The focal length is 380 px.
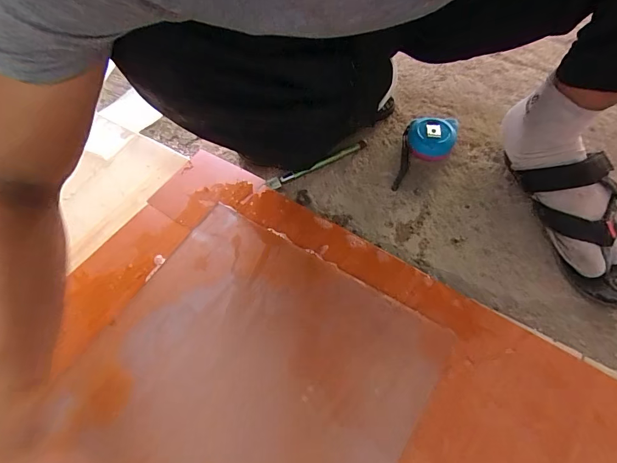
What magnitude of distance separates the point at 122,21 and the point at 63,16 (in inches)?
1.17

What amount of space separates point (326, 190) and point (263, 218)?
110 millimetres

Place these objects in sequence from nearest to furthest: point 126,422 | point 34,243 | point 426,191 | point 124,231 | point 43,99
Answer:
point 43,99
point 34,243
point 126,422
point 124,231
point 426,191

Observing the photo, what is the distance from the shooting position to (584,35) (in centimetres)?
37.0

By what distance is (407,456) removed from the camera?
0.335 meters

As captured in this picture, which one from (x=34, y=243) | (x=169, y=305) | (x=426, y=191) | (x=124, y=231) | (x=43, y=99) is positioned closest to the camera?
(x=43, y=99)

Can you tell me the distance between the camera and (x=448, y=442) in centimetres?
34.3

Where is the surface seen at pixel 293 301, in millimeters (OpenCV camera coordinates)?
(-16, 76, 411)

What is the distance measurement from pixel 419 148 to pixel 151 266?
39.1 centimetres

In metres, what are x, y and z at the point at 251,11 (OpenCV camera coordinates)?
(-0.038, -0.144, 0.249)

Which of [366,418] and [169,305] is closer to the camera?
[366,418]

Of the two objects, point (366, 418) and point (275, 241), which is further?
point (275, 241)

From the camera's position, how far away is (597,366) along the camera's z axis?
1.239 feet

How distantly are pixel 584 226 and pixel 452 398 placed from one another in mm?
260

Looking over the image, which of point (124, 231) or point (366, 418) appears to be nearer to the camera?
point (366, 418)

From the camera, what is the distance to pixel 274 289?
418 mm

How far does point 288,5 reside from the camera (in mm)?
255

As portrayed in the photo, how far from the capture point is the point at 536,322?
0.414m

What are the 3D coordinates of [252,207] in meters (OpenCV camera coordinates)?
(-0.071, -0.030, 0.483)

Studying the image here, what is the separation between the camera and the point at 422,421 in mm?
350

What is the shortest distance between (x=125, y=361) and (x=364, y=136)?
439mm

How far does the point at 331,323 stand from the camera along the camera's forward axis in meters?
0.398

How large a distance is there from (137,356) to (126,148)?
0.322 meters
